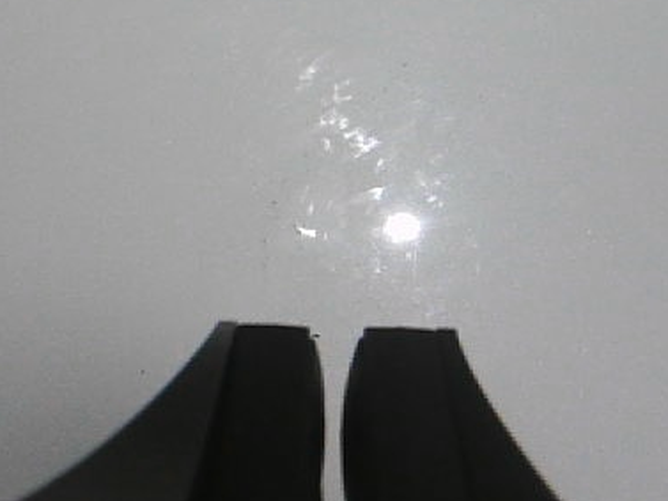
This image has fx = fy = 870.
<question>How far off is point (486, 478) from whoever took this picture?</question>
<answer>87 millimeters</answer>
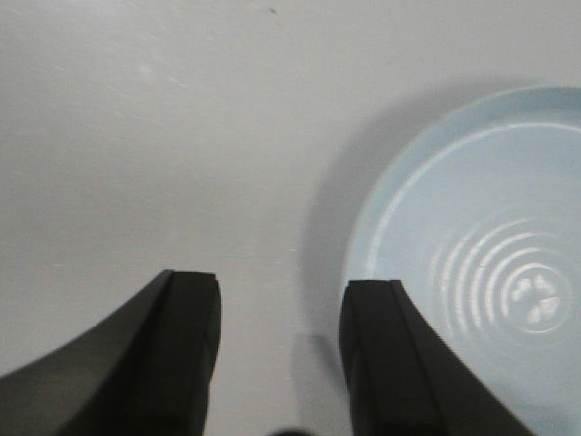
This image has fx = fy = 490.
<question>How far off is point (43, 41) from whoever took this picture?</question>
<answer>207 millimeters</answer>
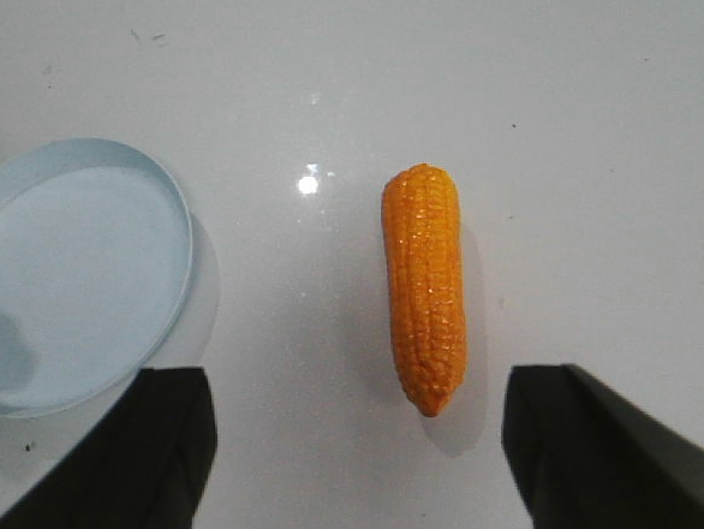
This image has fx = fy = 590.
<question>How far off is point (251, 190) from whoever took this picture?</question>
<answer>392 millimeters</answer>
